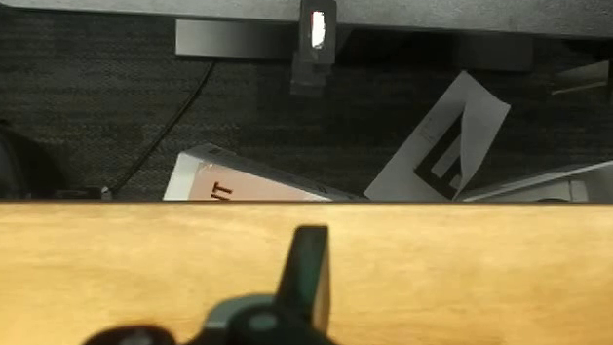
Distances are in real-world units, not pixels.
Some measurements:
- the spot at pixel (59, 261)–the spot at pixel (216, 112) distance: 79.7cm
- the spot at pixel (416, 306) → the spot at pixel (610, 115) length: 96.1cm
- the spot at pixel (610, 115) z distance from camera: 129.9cm
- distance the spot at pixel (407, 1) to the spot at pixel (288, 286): 39.0cm
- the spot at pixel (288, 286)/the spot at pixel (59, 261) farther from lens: The spot at pixel (59, 261)
